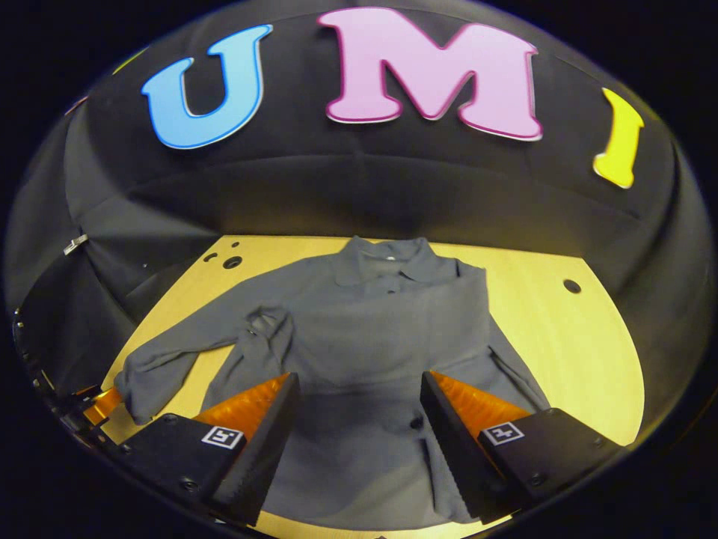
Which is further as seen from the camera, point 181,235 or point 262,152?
point 181,235

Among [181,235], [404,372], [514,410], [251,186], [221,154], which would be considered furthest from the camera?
[181,235]

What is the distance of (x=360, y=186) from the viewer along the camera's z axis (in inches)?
18.15

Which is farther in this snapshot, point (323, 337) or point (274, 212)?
point (274, 212)

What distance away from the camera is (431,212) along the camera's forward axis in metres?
0.502

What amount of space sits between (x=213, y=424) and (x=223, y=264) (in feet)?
1.729

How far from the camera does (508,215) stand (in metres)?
0.468

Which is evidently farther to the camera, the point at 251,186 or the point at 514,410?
the point at 251,186

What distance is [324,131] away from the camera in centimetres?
34.9

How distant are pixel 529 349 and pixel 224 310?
0.530m

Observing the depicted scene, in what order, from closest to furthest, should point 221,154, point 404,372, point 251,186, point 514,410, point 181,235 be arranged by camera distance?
point 514,410 → point 404,372 → point 221,154 → point 251,186 → point 181,235

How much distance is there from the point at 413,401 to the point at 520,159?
1.628 ft

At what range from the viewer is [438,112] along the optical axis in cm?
29.0

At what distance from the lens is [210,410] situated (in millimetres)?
79

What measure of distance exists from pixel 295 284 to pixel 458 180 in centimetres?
39.2

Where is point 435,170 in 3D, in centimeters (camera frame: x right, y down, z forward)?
(14.6, -21.4, 40.3)

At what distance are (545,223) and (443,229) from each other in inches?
11.11

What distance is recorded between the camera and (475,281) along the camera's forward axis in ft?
1.361

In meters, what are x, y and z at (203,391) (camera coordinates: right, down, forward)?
(-0.229, 0.202, 0.251)

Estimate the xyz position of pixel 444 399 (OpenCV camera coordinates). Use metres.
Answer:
(0.045, 0.075, 0.101)

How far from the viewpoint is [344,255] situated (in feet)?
1.690

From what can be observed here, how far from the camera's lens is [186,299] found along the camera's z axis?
0.412 meters

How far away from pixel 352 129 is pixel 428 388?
41.8 centimetres
